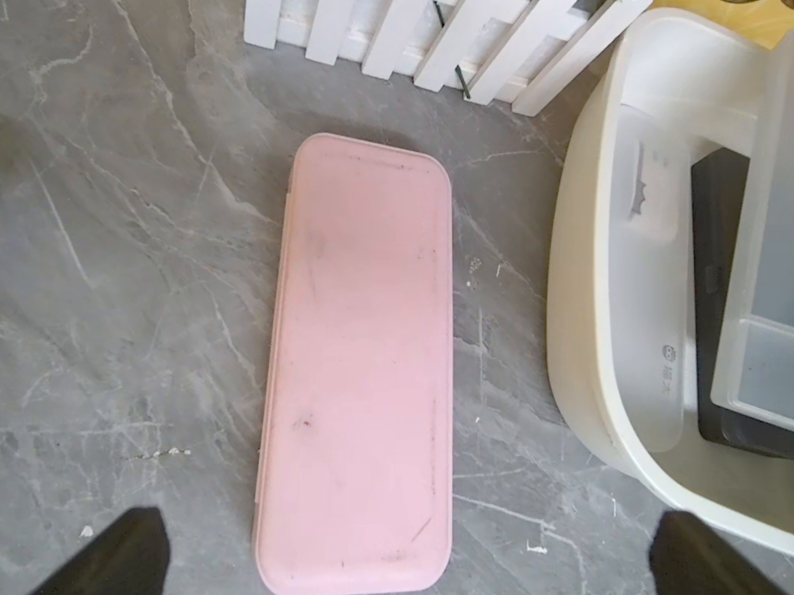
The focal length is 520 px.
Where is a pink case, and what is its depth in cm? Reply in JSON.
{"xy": [352, 532], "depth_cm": 22.6}
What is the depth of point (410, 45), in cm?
31.6
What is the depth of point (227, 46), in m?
0.30
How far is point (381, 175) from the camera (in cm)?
28.0
